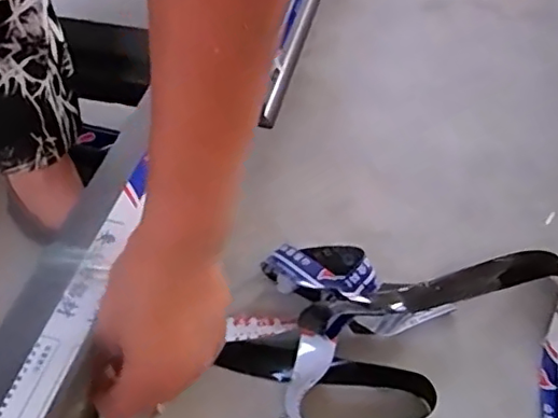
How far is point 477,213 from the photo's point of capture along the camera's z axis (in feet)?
2.296

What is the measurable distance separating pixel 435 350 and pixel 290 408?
0.153 meters

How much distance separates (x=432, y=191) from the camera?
28.36 inches

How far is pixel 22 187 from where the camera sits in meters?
0.602

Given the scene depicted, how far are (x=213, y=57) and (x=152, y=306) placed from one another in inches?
5.32

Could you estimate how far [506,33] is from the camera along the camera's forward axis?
988mm

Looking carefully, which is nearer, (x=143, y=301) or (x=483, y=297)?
(x=143, y=301)

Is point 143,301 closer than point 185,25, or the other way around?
point 185,25

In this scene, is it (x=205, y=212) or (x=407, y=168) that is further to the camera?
(x=407, y=168)

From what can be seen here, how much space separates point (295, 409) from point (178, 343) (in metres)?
0.238

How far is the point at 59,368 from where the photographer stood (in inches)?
13.68

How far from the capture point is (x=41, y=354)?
354mm

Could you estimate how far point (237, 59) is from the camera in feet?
0.867

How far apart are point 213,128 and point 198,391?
339 millimetres

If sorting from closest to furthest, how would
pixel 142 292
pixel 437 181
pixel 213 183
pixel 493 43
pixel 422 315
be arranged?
pixel 213 183 < pixel 142 292 < pixel 422 315 < pixel 437 181 < pixel 493 43

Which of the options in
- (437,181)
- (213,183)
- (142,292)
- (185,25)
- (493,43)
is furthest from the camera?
(493,43)

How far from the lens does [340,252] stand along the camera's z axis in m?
0.627

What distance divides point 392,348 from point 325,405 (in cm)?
8.9

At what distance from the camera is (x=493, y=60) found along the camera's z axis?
926 millimetres

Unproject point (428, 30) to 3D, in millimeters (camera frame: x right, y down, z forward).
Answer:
(225, -270, 985)

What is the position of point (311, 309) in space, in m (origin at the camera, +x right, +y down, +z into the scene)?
(0.029, 0.090, 0.562)

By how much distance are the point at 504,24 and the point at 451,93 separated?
226 mm

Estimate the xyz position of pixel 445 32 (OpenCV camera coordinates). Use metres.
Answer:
(0.250, -0.264, 0.979)
